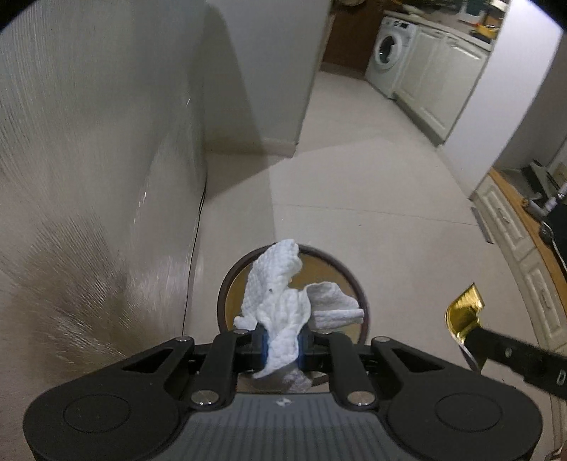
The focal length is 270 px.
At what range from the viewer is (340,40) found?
204.9 cm

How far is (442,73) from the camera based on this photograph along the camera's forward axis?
125.6 centimetres

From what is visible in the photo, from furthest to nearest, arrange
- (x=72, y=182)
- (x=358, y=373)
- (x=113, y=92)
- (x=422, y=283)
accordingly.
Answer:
1. (x=422, y=283)
2. (x=113, y=92)
3. (x=72, y=182)
4. (x=358, y=373)

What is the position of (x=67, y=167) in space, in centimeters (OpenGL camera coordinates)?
(-15.8, 6.8, -13.7)

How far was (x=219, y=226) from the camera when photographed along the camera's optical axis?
2.574 feet

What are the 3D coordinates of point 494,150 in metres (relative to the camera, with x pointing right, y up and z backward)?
(1.133, 0.593, -1.002)

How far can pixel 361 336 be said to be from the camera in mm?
401

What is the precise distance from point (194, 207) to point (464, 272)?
101.3 cm

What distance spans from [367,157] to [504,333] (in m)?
1.029

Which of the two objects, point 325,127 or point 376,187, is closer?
point 376,187

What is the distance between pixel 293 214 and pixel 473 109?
1.336 meters

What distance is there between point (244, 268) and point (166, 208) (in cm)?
18.2

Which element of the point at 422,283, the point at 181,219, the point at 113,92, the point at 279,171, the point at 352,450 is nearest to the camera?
the point at 352,450

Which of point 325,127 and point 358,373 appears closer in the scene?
point 358,373

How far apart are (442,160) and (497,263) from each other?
0.811 m

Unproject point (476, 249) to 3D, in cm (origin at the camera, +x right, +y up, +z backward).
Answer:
(89.4, 5.0, -99.9)

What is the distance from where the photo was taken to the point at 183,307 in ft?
1.902

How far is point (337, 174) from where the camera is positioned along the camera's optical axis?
1.056 metres

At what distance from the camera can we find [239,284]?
434 millimetres

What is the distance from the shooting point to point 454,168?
1337 mm

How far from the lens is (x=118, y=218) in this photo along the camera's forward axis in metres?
0.250

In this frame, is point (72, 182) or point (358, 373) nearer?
point (358, 373)

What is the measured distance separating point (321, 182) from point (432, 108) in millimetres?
1289
